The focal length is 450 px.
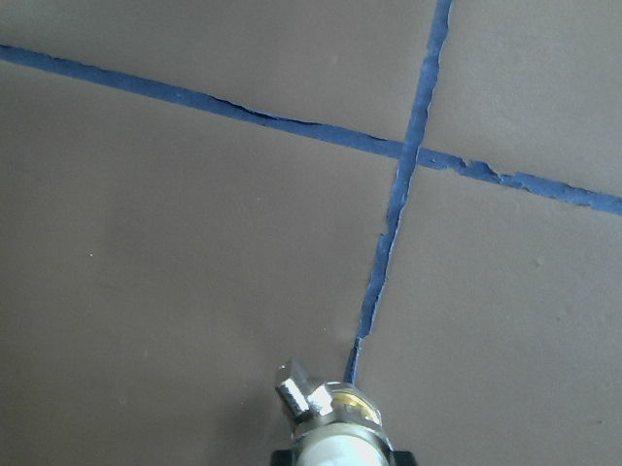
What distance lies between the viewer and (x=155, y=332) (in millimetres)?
247

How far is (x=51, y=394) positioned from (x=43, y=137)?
14.5 cm

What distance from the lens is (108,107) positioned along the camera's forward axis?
0.859 feet

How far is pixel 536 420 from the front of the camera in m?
0.237

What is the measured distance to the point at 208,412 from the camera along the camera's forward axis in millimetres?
242

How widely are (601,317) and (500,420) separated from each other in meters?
0.078

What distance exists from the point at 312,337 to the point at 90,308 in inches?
4.85

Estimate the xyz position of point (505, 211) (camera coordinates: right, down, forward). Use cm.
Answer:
(10.7, -1.4, 24.9)

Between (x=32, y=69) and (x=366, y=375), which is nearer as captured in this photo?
(x=366, y=375)

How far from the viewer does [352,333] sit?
24.4 centimetres

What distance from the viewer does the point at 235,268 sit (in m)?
0.250

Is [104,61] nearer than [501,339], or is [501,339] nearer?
[501,339]

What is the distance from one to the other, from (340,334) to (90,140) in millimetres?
180

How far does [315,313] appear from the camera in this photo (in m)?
0.246

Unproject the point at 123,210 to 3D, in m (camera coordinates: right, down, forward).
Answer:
(-0.106, -0.014, 0.255)

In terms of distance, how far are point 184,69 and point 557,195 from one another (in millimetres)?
223

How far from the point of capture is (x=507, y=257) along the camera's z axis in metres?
0.246

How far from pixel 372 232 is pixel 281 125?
0.262ft

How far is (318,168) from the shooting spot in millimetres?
255

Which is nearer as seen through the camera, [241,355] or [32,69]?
[241,355]

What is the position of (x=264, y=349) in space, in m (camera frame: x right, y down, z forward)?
(-0.025, 0.061, 0.245)
